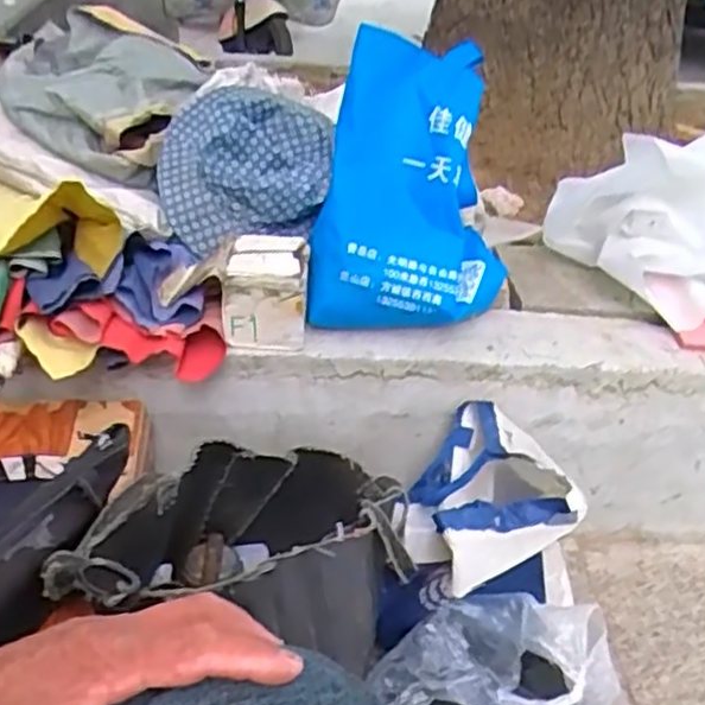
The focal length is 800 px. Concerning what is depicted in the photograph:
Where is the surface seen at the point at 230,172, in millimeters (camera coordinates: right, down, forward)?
(-170, -251, 1111)

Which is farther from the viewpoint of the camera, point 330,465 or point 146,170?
point 146,170

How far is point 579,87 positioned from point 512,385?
0.829 metres

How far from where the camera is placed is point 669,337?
3.305ft

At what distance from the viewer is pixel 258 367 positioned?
987mm

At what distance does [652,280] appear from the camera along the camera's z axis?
1.074m

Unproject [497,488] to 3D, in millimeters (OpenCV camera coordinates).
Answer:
(172, 161, 943)

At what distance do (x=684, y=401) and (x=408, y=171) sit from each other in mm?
437

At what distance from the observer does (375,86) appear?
0.897 m

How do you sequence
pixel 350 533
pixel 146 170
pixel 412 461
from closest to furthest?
pixel 350 533 → pixel 412 461 → pixel 146 170

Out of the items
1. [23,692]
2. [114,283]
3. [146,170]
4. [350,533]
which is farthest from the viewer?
[146,170]

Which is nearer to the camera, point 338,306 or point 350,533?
point 350,533

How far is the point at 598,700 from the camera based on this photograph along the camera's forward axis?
2.213 ft

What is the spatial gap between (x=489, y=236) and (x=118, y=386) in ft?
2.405

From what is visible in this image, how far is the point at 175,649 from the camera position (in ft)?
1.000

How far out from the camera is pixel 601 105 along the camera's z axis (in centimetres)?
157.2

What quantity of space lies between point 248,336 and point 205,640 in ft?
2.252

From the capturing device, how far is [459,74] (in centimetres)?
95.3

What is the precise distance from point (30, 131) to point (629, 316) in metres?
1.023

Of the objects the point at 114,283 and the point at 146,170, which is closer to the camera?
the point at 114,283

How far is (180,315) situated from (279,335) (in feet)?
0.422

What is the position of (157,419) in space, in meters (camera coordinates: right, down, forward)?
(-0.260, 0.089, 1.054)

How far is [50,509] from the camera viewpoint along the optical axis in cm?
67.4
